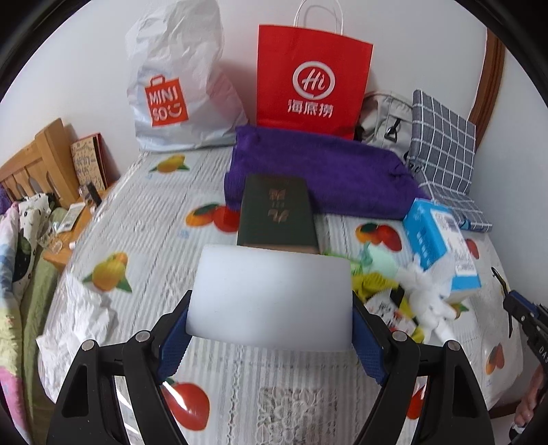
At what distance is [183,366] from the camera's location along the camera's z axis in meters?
0.17

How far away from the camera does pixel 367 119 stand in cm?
40.3

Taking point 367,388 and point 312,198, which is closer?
point 367,388

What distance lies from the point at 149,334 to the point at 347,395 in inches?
7.62

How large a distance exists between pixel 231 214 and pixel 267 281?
210 mm

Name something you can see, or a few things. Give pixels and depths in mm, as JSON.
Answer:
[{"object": "folded purple towel", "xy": [319, 170], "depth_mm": 369}, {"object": "fruit-print cloth", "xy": [144, 191], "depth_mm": 315}, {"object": "grey backpack", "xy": [387, 116], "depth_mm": 376}, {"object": "dark green box", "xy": [276, 213], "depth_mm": 213}, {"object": "red paper bag", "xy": [312, 75], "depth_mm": 314}, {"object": "white foam block", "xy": [271, 294], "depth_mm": 93}]

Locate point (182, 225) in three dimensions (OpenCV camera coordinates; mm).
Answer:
(-123, -17, 275)

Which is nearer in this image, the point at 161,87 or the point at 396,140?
the point at 161,87

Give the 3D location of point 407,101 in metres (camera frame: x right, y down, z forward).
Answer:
(0.317, -0.316, 0.331)

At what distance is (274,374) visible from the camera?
0.17 m

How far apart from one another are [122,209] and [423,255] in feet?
1.56

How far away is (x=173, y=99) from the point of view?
0.916 feet

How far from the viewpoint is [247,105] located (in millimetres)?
454

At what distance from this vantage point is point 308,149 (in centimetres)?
40.7

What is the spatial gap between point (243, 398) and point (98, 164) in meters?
0.79

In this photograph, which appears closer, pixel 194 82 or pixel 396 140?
pixel 194 82

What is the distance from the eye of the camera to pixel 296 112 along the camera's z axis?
1.265 ft

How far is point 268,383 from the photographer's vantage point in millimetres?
165
